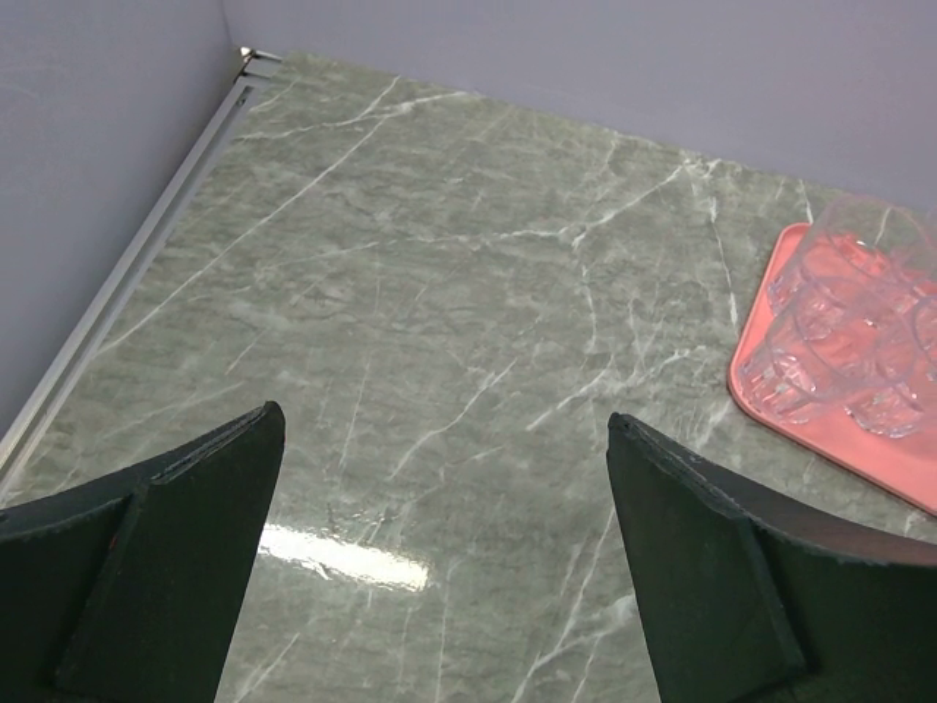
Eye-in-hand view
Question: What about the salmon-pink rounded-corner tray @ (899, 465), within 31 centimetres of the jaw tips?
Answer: no

